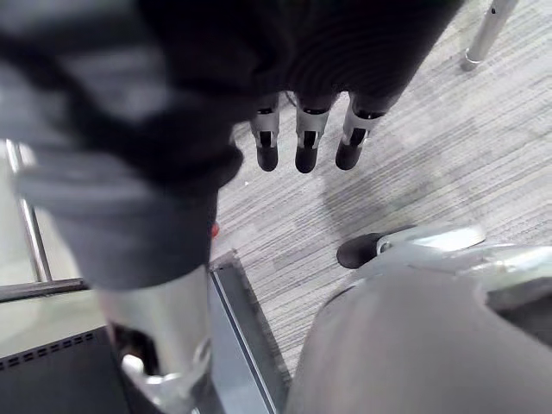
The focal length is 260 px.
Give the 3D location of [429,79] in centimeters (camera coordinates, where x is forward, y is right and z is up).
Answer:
(57.2, 35.2, 30.1)

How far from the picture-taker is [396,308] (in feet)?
0.384

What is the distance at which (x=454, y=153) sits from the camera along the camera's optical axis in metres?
0.546

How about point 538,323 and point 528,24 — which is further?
point 528,24

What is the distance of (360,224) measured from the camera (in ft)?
1.986

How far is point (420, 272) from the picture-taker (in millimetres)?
136

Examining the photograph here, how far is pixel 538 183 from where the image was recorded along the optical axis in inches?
19.32

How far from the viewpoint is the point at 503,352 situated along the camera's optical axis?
2.98 inches

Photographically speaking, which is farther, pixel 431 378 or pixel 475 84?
pixel 475 84

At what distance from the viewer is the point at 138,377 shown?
0.247ft

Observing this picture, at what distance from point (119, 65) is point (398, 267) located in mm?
168

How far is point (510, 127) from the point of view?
51.5 cm

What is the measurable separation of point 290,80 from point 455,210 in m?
0.591

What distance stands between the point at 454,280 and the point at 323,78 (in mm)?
104

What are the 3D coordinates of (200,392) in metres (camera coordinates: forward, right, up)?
(0.086, -0.022, -0.058)

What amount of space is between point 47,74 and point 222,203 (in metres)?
0.691

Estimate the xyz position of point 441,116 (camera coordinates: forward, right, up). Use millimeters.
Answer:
(559, 369, 216)

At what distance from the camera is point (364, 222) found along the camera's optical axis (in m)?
0.603

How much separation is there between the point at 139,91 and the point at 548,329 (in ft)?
0.460

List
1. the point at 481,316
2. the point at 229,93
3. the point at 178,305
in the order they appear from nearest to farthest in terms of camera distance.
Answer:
1. the point at 229,93
2. the point at 178,305
3. the point at 481,316

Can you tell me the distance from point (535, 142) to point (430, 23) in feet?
2.117

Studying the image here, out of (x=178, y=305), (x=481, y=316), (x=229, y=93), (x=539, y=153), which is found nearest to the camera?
(x=229, y=93)
